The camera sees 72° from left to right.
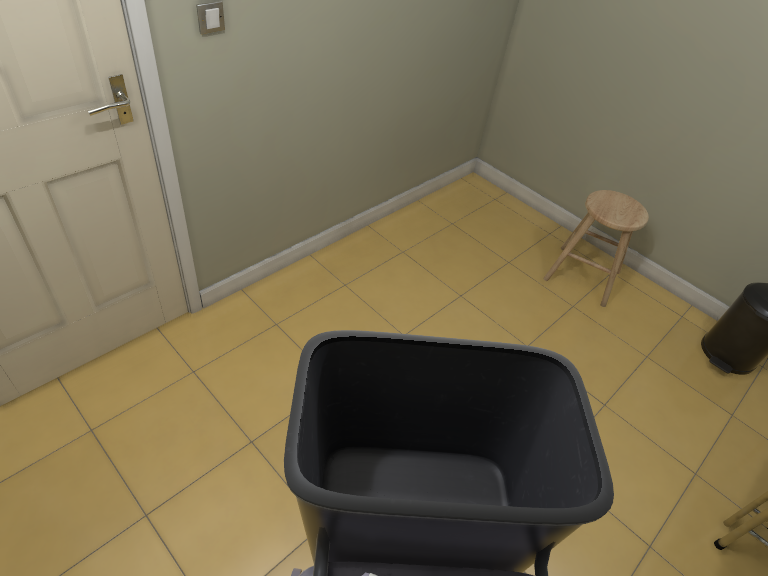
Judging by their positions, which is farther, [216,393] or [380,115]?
[380,115]

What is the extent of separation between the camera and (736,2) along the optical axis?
2.09 meters

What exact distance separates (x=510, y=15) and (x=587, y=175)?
0.93 m

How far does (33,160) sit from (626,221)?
2306 mm

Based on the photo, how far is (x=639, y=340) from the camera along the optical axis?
8.329 feet

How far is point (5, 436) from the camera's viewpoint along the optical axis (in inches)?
73.14

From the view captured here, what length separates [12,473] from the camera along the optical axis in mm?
1773

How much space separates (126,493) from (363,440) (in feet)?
4.25

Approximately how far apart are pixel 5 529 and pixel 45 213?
3.246 feet

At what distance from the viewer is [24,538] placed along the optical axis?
5.381ft

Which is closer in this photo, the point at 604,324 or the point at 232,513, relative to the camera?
the point at 232,513

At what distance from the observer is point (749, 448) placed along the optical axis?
2.18 m

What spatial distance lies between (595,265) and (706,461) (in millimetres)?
969

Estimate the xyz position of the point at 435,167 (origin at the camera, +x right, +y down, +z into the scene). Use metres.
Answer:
(0.300, -0.701, 3.091)

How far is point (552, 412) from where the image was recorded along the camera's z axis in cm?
76.0

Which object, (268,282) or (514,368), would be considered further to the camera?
(268,282)

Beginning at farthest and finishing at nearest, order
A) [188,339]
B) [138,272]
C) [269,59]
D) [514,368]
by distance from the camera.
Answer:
[188,339] → [138,272] → [269,59] → [514,368]

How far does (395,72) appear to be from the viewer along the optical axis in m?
2.38

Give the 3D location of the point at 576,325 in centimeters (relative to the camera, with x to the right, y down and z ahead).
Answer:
(92.7, 18.1, 256.0)

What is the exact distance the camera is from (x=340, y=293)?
252.9 cm

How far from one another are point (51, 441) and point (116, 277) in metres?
0.61

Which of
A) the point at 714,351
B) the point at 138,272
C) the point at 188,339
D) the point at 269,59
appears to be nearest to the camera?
the point at 269,59

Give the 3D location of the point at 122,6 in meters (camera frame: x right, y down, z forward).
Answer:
(-0.717, -0.771, 1.456)
